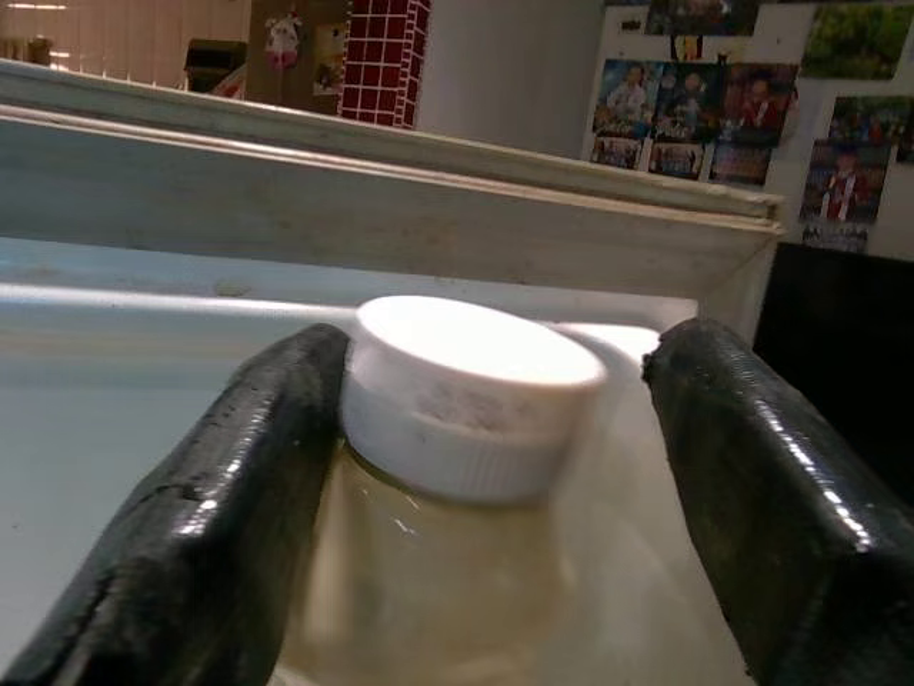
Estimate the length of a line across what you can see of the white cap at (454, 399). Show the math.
True span: about 3.4 cm
Edge pixels: (346, 371), (571, 430)
Apparent span = sqrt((571 - 346)^2 + (430 - 371)^2) = 233 px
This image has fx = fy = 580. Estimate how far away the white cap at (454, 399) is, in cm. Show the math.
Distance = focal length * true span / apparent span = 580 * 3.4 / 233 = 8.5 cm
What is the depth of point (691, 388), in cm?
8.0
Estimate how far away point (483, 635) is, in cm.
9.2
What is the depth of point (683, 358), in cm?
8.4
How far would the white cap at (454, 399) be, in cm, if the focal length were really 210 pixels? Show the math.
Distance = focal length * true span / apparent span = 210 * 3.4 / 233 = 3.1 cm
